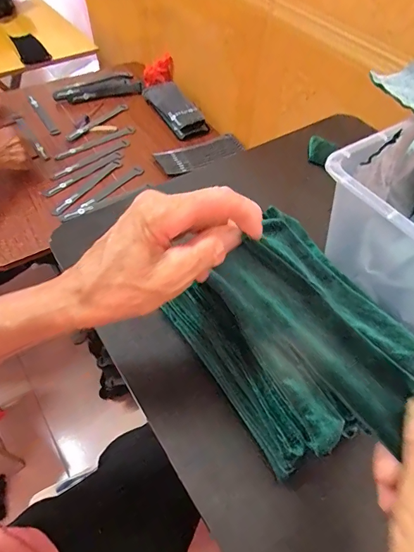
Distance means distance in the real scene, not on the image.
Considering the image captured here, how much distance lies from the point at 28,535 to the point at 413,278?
0.45 meters

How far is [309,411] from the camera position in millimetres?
251

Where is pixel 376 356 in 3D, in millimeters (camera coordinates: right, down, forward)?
(102, 49, 230)

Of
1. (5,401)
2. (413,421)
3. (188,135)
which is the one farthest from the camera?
(5,401)

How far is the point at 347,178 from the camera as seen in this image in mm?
287

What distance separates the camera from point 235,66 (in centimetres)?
89.5

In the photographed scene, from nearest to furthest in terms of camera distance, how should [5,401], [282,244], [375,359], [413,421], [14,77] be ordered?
[413,421]
[375,359]
[282,244]
[5,401]
[14,77]

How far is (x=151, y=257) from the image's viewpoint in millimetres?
218

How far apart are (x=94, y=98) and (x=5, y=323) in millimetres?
958

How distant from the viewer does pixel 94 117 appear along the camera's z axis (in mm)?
991

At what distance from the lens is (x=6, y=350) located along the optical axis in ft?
0.87

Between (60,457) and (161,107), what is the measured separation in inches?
38.43

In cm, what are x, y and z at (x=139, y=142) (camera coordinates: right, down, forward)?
(-16.4, -32.5, 92.7)

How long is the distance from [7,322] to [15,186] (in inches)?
27.46

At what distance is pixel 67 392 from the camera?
1.11m

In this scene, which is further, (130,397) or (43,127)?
(130,397)

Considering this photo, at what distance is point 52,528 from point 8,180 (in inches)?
26.53

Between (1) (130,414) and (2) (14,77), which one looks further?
(2) (14,77)

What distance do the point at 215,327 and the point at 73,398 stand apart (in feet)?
3.03

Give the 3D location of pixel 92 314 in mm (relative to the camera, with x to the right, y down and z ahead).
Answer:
(-69, 23, 228)

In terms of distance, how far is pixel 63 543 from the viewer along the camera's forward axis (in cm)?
43.8

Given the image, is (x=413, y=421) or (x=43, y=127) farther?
(x=43, y=127)

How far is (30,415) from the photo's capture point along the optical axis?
1061mm
